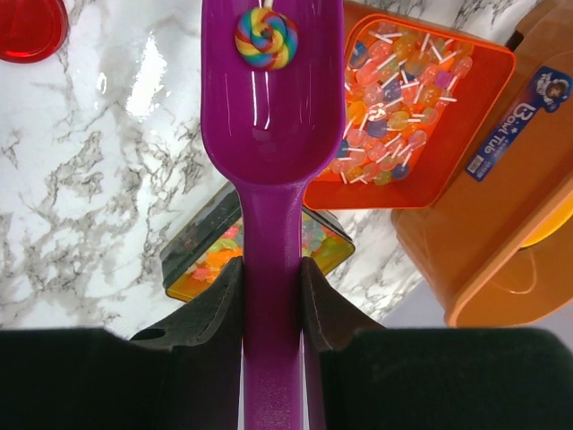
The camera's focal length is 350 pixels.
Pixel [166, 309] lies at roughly 47.4 cm from the camera.
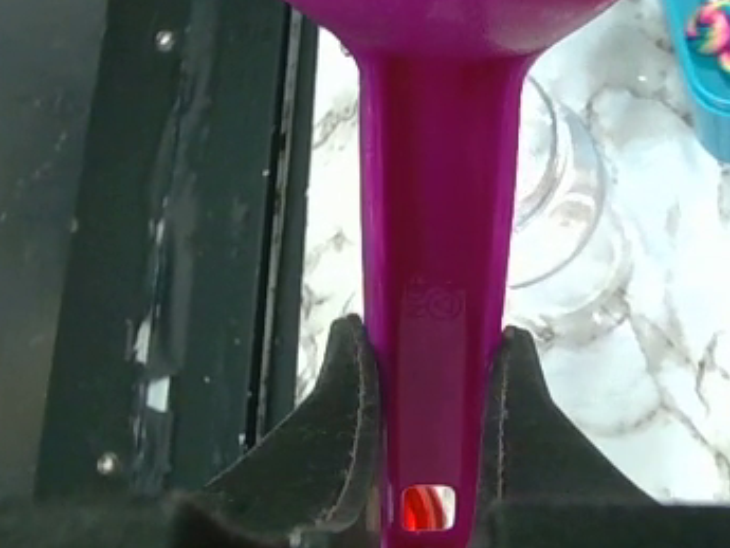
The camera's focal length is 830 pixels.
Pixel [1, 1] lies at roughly 57.4 cm from the camera.
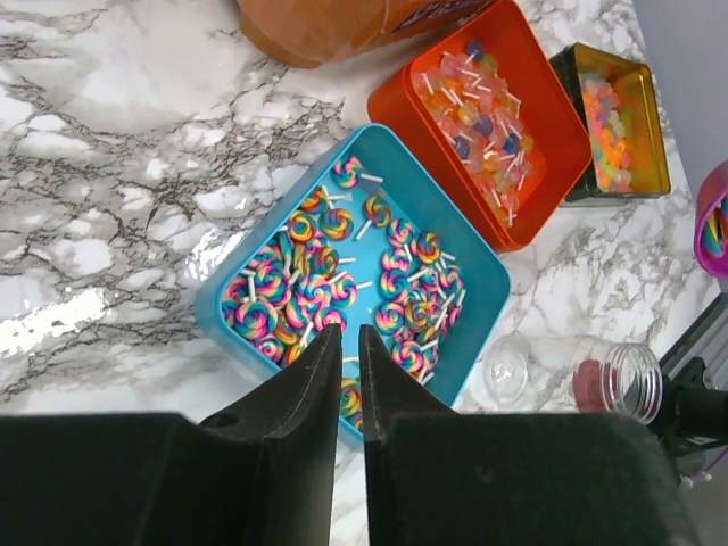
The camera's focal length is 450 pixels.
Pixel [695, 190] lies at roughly 73.4 cm from the camera.
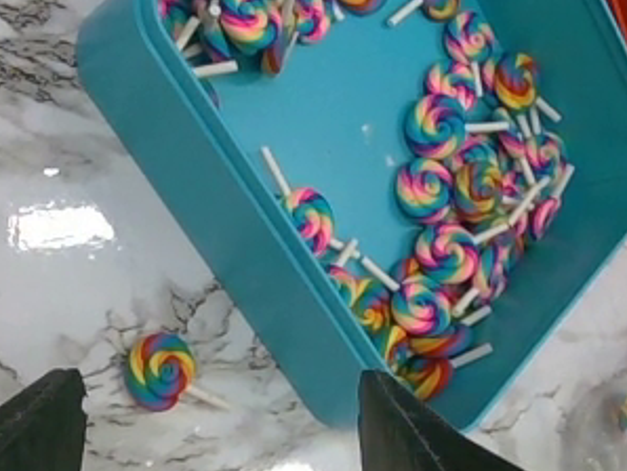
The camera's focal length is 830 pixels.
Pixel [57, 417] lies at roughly 12.4 cm from the camera.
